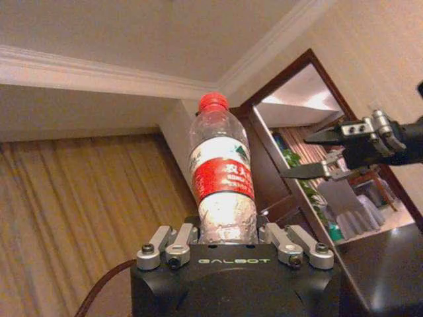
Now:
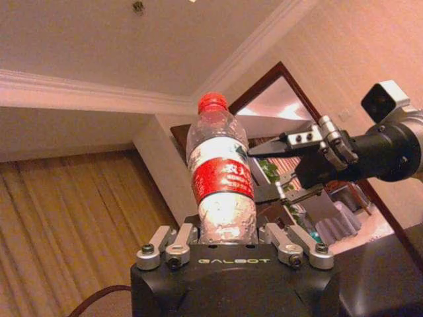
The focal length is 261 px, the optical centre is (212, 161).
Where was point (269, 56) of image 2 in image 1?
[298, 43]
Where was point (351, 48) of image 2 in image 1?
[388, 35]
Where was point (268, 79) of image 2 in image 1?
[295, 67]
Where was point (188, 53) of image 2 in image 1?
[215, 39]
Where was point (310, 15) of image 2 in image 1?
out of view
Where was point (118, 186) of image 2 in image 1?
[142, 168]
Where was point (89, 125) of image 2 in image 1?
[117, 108]
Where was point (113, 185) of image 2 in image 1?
[137, 167]
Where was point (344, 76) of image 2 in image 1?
[377, 65]
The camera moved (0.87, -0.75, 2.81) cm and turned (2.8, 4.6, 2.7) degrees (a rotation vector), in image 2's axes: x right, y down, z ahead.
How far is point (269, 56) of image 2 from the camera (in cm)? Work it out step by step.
Same point in image 1: (298, 43)
Lens distortion: small
Without the rotation = (298, 43) rotated by (-2.8, -4.6, -2.7) degrees = (269, 57)
Disparity in y = 57 - 56 = 1 px, too small to triangulate
Estimated depth ≈ 251.9 cm
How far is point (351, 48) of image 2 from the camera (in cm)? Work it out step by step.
Same point in image 1: (388, 35)
Lens distortion: small
Without the rotation = (388, 35) rotated by (-2.8, -4.6, -2.7) degrees = (350, 49)
Disparity in x = 350 - 351 = -1 px, too small to triangulate
Estimated depth ≈ 209.8 cm
